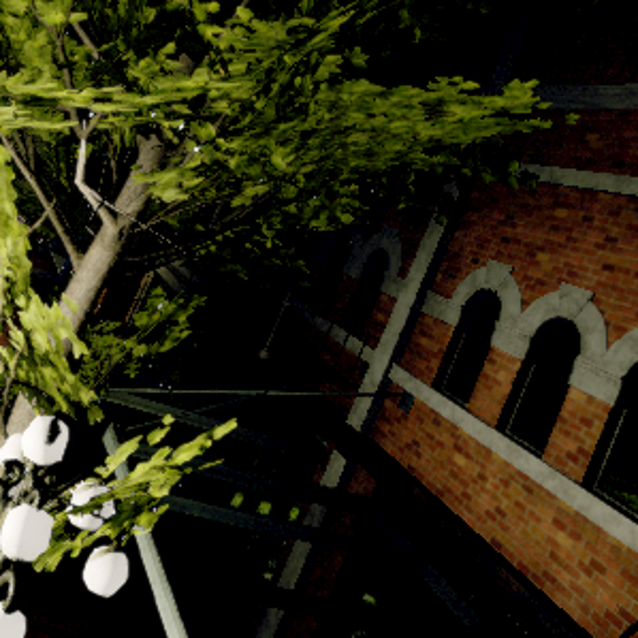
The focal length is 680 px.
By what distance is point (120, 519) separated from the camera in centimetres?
368

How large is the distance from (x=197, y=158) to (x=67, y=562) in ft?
24.8

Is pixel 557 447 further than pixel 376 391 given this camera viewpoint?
No

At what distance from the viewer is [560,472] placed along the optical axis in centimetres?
599

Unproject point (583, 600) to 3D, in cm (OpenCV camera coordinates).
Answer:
(185, 191, 565)

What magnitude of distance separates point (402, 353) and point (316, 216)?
3.04 m

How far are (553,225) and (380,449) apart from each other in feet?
9.71

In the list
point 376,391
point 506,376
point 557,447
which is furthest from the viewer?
point 376,391

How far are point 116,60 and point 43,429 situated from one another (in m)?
1.98

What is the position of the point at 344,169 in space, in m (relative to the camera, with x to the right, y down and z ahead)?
(0.18, -1.20, 5.26)

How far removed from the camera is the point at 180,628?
13.8ft

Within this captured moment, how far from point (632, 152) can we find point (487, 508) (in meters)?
3.37

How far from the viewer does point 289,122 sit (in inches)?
143

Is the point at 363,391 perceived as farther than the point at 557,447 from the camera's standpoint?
Yes

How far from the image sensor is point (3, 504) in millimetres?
3936

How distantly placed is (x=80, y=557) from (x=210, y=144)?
7679 millimetres

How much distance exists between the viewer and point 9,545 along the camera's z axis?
335 cm

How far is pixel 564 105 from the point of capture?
6962mm

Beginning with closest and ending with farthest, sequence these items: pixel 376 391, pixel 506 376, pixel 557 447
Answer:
pixel 557 447
pixel 506 376
pixel 376 391

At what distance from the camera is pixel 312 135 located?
13.4ft

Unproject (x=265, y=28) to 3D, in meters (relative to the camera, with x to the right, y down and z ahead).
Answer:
(-0.24, -1.32, 2.88)

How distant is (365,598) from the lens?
26.0ft

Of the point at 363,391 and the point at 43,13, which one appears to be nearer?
the point at 43,13
